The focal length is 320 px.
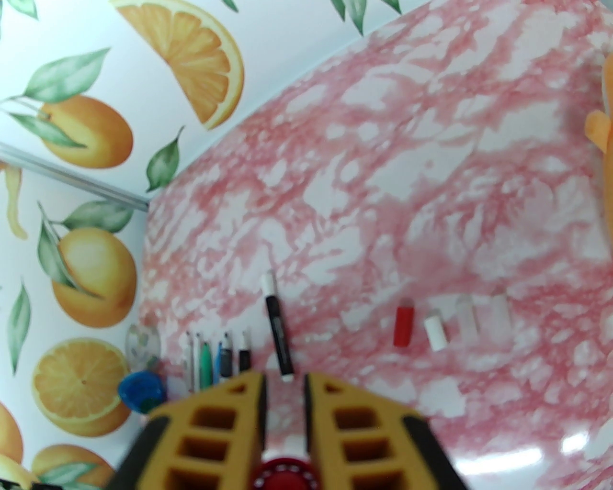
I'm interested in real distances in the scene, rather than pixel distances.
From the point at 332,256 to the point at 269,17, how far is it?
1.240 feet

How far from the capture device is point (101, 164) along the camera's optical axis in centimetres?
72.2

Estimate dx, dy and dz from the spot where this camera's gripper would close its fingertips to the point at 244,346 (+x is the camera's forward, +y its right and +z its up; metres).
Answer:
(0.322, -0.061, -0.108)

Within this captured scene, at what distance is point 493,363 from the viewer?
0.688 ft

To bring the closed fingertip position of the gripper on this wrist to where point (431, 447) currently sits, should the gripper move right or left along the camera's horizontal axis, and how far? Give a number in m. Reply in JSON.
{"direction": "right", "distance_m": 0.026}

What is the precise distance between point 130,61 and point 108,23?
3.73 inches

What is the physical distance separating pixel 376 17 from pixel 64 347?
967 mm

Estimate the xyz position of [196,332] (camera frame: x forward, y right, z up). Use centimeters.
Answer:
(51.7, -15.8, -17.4)

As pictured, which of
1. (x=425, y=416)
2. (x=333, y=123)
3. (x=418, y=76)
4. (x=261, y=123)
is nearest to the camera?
(x=425, y=416)

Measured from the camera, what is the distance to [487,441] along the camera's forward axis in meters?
0.18

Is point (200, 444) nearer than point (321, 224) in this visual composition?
Yes

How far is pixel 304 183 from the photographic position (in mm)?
431

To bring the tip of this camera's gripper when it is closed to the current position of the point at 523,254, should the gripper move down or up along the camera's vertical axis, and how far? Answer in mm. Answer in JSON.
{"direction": "up", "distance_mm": 28}

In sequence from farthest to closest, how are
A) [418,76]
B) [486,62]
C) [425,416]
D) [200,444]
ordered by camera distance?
[418,76] > [486,62] > [425,416] > [200,444]

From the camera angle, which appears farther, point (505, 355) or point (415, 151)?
point (415, 151)

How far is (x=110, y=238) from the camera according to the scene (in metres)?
0.80

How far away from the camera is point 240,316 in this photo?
0.45 m

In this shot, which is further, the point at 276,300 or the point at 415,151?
the point at 276,300

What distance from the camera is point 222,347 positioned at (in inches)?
17.26

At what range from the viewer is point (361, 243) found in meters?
0.34

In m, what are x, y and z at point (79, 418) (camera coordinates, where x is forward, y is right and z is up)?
(0.553, -0.527, -0.477)

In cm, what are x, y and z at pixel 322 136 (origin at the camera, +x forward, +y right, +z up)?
(43.1, 4.8, 13.2)

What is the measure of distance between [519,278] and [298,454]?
311mm

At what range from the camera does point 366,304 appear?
319 millimetres

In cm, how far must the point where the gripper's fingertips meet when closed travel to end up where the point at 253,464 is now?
3.6

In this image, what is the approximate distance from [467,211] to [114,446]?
0.92 meters

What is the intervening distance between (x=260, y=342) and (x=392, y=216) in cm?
23.4
